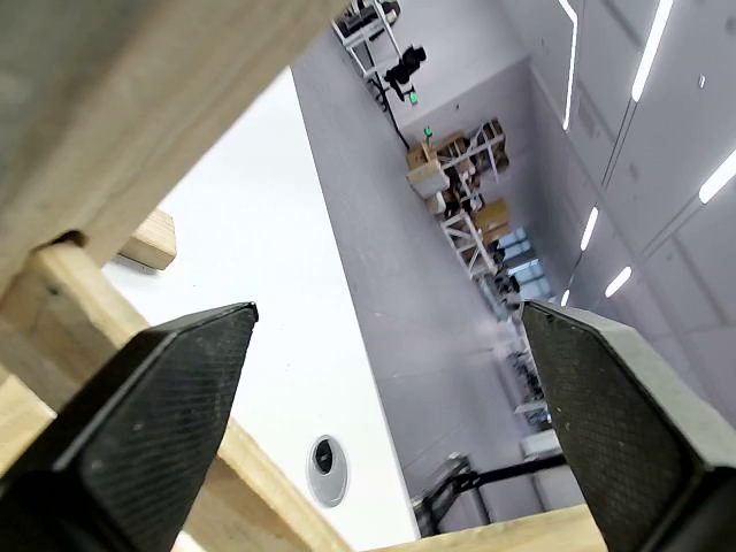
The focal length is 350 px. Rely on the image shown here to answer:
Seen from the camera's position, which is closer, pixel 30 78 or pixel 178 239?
pixel 30 78

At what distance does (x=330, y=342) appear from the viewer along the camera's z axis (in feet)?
1.26

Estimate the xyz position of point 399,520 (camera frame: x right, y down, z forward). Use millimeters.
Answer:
(20, 236, 364)

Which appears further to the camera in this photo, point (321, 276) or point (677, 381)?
point (321, 276)

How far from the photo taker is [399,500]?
37.9cm

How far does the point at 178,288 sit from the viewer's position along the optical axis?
0.24 m

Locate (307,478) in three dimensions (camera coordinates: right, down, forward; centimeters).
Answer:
(-5.8, 14.7, 27.7)

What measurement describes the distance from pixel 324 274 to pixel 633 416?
1.301 ft

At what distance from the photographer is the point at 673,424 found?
0.05 m

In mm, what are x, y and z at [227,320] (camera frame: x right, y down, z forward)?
(-37, 6, 84)

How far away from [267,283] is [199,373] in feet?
0.89

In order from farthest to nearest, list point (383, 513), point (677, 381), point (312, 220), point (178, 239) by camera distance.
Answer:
point (312, 220)
point (383, 513)
point (178, 239)
point (677, 381)

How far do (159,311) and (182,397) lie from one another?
18.9 centimetres

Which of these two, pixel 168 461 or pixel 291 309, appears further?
pixel 291 309

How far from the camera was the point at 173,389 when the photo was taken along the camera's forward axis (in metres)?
0.06

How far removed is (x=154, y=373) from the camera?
0.06m

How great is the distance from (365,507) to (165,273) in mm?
265

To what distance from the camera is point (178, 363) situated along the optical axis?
65 millimetres

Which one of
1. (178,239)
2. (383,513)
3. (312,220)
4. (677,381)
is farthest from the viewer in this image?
(312,220)

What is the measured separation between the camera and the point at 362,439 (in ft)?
1.20

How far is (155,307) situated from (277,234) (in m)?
0.17

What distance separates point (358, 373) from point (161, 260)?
0.24 meters

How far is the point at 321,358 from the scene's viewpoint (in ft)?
1.17
